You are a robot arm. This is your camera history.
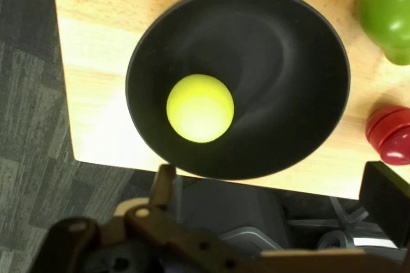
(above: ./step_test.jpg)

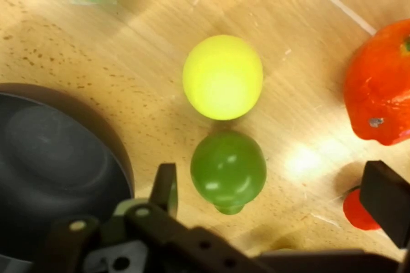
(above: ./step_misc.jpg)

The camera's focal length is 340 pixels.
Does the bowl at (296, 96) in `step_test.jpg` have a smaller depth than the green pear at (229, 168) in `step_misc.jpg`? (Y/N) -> N
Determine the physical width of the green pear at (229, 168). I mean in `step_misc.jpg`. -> Around 6.2 centimetres
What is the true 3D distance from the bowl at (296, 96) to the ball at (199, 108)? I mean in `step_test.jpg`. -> Around 9.3 centimetres
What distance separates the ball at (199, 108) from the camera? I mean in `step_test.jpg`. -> Around 26.3 centimetres
